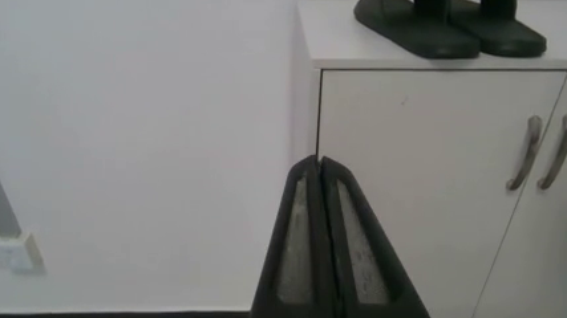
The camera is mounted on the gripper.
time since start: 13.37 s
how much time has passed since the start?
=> 13.37 seconds have passed since the start.
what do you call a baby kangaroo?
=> a joey
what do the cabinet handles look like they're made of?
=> metal, by the look of it
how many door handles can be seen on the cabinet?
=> there are two handles in view.
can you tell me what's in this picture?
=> a closed gripper points toward a plain white wall and a white cabinet with some dark rounded bases sitting on top.
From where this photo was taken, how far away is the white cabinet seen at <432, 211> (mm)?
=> Roughly 425mm.
